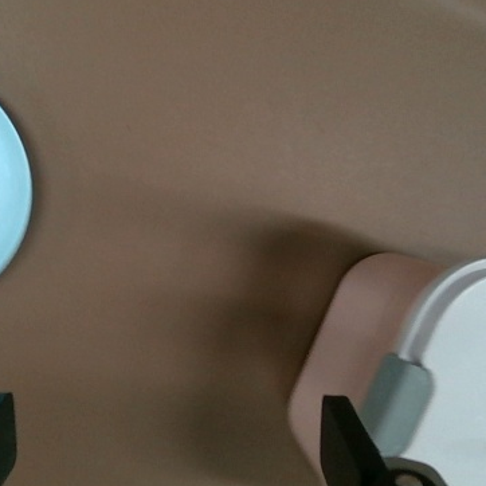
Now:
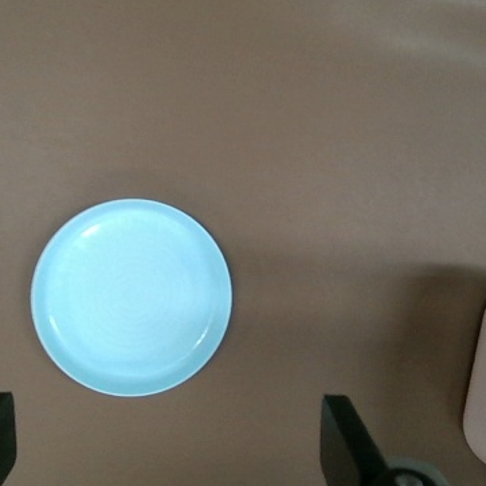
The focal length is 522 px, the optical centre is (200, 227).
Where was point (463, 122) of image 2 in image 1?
[366, 53]
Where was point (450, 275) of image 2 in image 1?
[312, 233]
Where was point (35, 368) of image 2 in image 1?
out of view
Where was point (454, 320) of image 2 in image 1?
[306, 285]
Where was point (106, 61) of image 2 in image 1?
out of view
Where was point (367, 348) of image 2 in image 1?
[197, 300]
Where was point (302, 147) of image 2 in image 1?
[161, 37]
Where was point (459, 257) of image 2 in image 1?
[327, 213]
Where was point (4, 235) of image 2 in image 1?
out of view
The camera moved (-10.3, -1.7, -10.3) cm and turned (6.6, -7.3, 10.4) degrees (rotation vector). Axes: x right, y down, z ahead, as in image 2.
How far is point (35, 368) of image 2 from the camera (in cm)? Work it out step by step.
Same point in image 1: out of view, so can't triangulate
Depth by eye ≈ 49.7 cm
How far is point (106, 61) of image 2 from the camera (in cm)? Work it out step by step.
Same point in image 1: out of view, so can't triangulate
Depth by eye ≈ 50.2 cm
